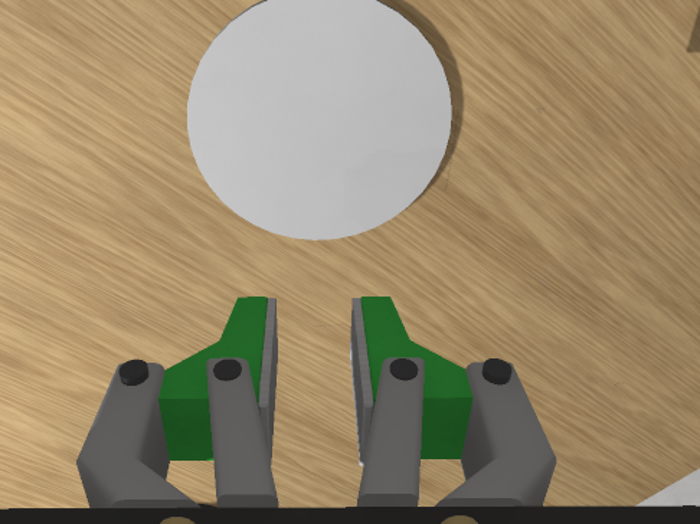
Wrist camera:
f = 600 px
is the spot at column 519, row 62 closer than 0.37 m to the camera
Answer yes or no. Yes
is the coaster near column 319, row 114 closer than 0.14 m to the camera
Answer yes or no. No
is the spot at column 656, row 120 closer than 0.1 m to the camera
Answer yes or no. No
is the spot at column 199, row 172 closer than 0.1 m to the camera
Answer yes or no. No
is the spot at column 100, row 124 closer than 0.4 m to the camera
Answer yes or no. Yes
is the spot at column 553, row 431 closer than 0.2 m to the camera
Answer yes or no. No
